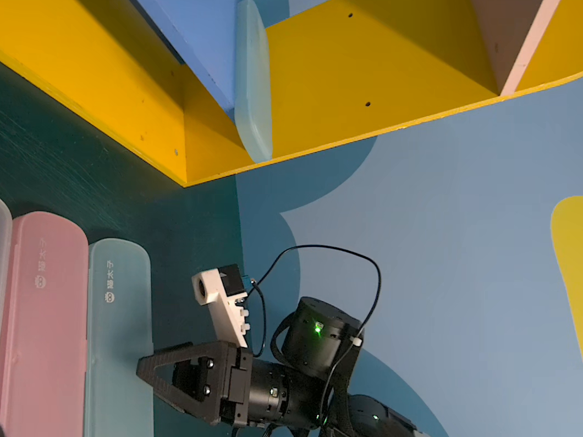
What's the camera's distance to the point at 516,249? (Unit: cm) roughly 74.1 cm
Which is the closer of the two, the point at 379,72 or the point at 318,200? the point at 379,72
Are the camera and the point at 127,47 separated by more than 80 cm? no
